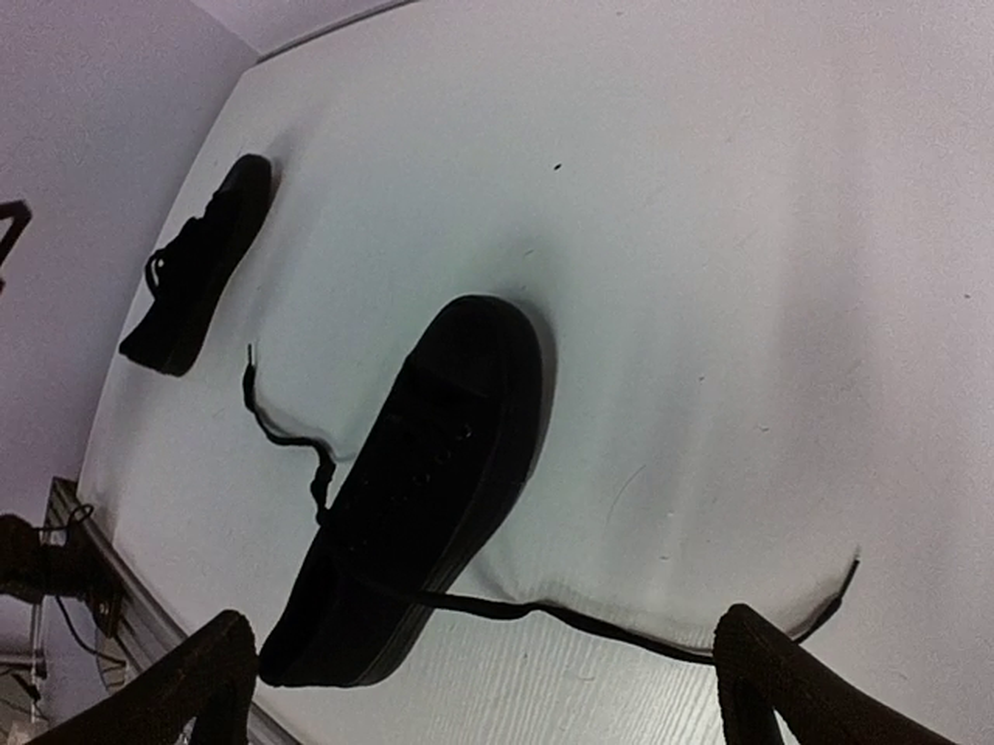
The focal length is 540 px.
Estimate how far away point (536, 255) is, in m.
0.325
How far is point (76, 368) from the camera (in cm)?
61.0
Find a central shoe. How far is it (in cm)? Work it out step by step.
Location: (443, 464)
Edges: (350, 473), (483, 544)
Span in the image = √((483 − 350)² + (544 − 473)²) = 151 px
Physical span ≈ 8.1 cm
Depth = focal length × physical span / span in the image = 540 × 8.1 / 151 = 29.0 cm
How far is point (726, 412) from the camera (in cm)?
24.3
